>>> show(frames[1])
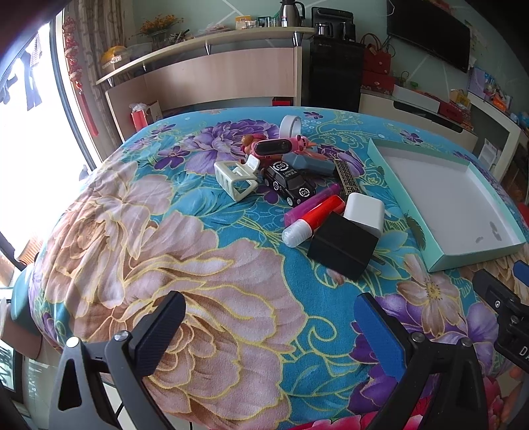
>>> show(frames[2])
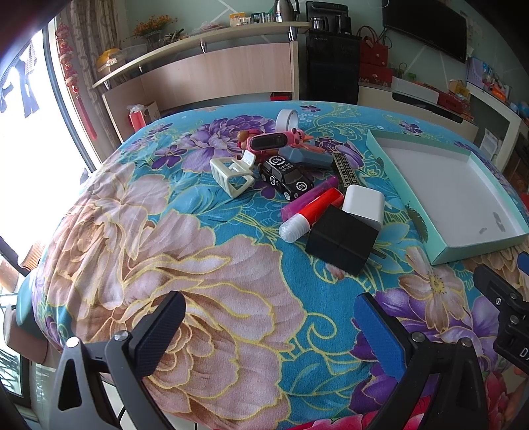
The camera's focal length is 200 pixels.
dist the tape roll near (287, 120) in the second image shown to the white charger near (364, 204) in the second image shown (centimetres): 19
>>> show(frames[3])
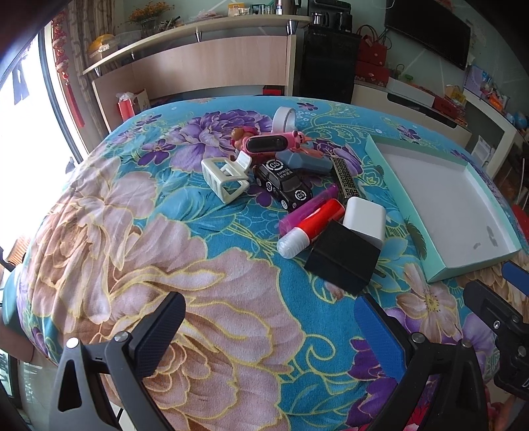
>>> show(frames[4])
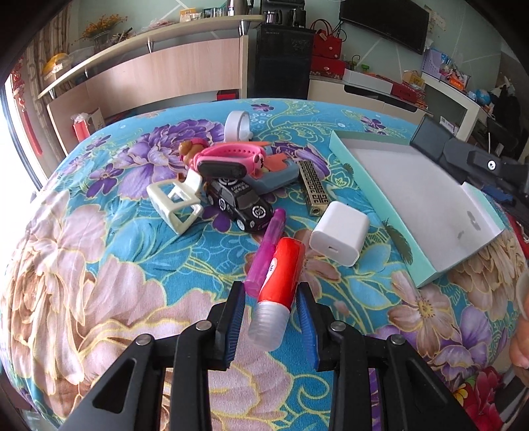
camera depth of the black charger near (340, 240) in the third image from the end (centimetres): 15
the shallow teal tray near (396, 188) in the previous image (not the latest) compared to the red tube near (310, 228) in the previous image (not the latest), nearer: red tube
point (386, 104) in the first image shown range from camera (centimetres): 103
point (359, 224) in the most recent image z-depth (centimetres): 16
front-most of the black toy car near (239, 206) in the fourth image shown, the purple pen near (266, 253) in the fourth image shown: purple pen
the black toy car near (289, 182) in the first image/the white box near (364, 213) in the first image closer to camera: white box
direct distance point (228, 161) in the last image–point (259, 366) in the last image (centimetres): 16
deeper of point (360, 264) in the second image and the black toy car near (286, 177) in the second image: black toy car near (286, 177) in the second image
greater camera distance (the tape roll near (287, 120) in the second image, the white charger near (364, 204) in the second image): tape roll
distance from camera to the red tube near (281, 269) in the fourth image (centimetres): 11
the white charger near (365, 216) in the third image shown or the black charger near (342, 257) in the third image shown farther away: white charger
